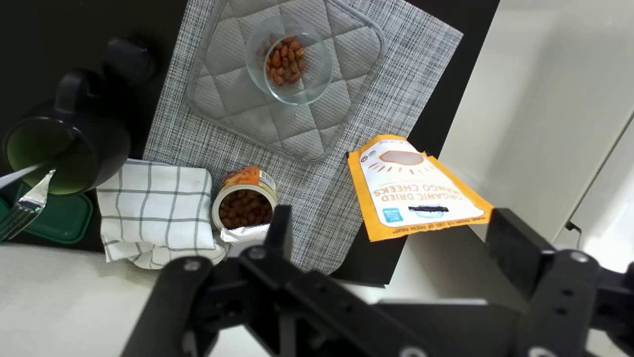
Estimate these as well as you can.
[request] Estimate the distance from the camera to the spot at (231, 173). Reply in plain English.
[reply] The spot at (231, 173) appears at a camera distance of 50.6 cm.
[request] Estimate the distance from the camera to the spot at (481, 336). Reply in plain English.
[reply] The spot at (481, 336) appears at a camera distance of 8.4 cm.
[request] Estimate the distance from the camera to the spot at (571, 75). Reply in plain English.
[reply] The spot at (571, 75) appears at a camera distance of 62.3 cm.
